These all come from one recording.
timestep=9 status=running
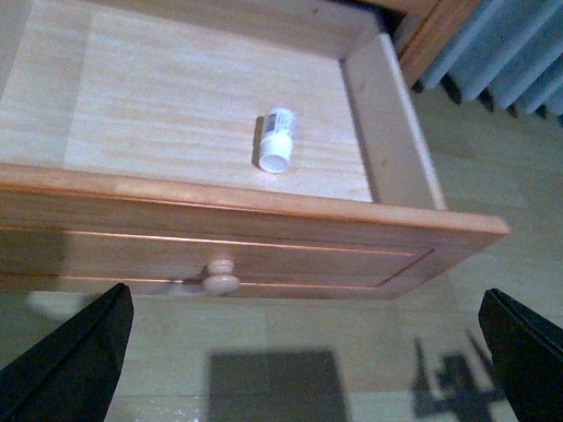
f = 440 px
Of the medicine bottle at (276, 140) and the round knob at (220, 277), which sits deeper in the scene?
The medicine bottle.
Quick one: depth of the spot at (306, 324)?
0.625 meters.
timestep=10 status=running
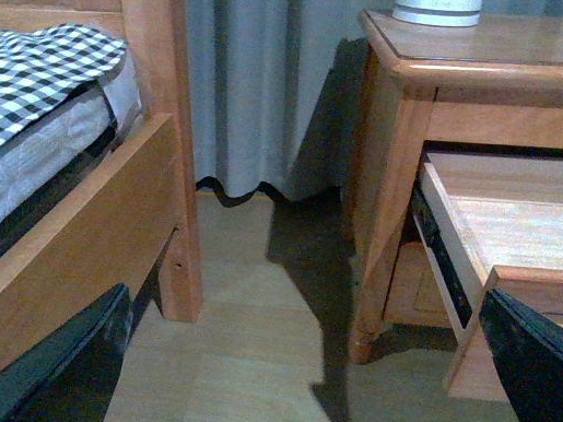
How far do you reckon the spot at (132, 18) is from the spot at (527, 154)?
0.472 meters.
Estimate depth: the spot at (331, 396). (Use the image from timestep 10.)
0.651 meters.
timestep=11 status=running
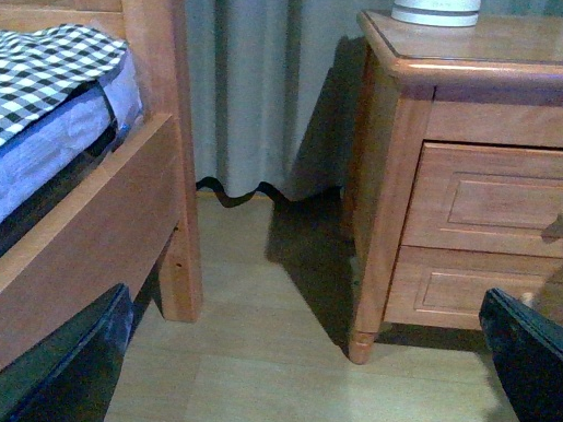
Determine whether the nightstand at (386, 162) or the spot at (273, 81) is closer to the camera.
The nightstand at (386, 162).
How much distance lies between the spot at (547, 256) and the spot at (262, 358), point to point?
0.432 meters.
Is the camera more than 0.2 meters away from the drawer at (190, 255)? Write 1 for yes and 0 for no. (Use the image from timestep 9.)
1
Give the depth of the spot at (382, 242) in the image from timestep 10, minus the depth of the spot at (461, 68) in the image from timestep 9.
-0.485 meters.
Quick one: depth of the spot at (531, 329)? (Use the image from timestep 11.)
0.085 meters.
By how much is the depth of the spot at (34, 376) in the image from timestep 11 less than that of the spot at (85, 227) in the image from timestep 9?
0.177 meters.
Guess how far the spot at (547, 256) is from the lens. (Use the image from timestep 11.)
0.558 meters.
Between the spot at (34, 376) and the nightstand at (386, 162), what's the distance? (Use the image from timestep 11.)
0.466 meters.
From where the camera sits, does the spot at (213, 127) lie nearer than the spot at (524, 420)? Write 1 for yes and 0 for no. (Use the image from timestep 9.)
0
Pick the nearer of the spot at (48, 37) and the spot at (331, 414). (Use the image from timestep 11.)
The spot at (48, 37).
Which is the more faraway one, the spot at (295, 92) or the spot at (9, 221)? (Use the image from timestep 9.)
The spot at (295, 92).
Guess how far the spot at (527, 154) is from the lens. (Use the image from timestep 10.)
0.498 meters.
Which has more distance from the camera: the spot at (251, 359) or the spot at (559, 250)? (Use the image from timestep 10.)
The spot at (251, 359).
